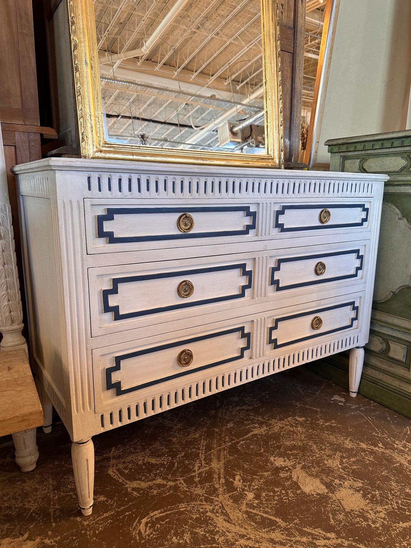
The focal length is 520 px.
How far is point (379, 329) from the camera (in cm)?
217.3
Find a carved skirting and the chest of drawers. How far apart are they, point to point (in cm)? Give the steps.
Carved skirting: pixel (217, 383), depth ≈ 169.0 cm
Chest of drawers: pixel (187, 284), depth ≈ 154.8 cm
Difference across the image ≈ 34.0 cm
Depth difference = 169.0 - 154.8 = 14.2 cm
Straight-line distance = sqrt(difference across the image^2 + depth difference^2) = sqrt(34.0^2 + 14.2^2) = 36.8 cm
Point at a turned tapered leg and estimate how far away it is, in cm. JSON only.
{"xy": [84, 473], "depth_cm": 146.8}
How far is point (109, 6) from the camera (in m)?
1.717
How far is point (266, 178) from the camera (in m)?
1.642
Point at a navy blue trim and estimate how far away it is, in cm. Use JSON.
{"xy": [170, 236], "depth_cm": 148.9}
